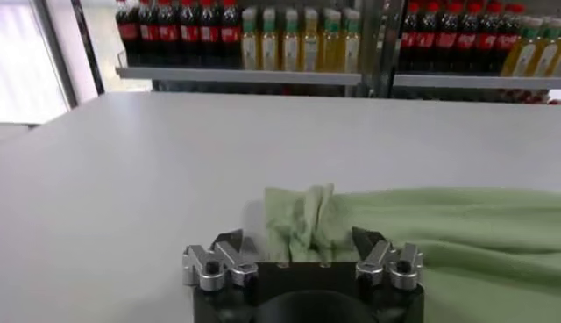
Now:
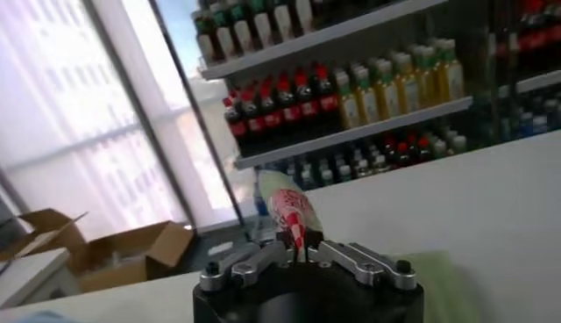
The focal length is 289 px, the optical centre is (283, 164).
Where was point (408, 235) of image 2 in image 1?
[174, 135]
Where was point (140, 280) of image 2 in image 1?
out of view
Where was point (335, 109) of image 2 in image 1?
[234, 43]
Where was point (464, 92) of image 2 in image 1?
[356, 68]
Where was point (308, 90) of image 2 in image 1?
[211, 15]
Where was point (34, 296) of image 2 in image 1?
out of view
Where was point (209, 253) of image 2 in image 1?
hidden
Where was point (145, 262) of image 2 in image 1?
hidden
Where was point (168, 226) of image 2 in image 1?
hidden
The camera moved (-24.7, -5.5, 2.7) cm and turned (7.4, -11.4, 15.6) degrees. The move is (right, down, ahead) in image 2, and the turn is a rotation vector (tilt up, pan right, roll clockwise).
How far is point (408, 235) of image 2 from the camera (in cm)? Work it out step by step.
Match in image 1: (174, 135)
Lens distortion: small
Corrected for the turn = (174, 135) rotated by (-7.4, 11.4, -15.6) degrees = (237, 194)
Disparity in x = 237 - 408 = -171 px
Pixels from centre = 237 - 283 = -46 px
Depth = (focal length · move right - pixels from centre · move ahead) / disparity = (289 · (-24.7) - (-46) · 2.7) / (-171) = (-7138.3 - (-124.2)) / (-171) = -7014.1 / (-171) = 41.0 cm
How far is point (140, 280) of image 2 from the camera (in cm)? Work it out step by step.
Match in image 1: out of view, so can't triangulate
Depth ≈ 163.9 cm
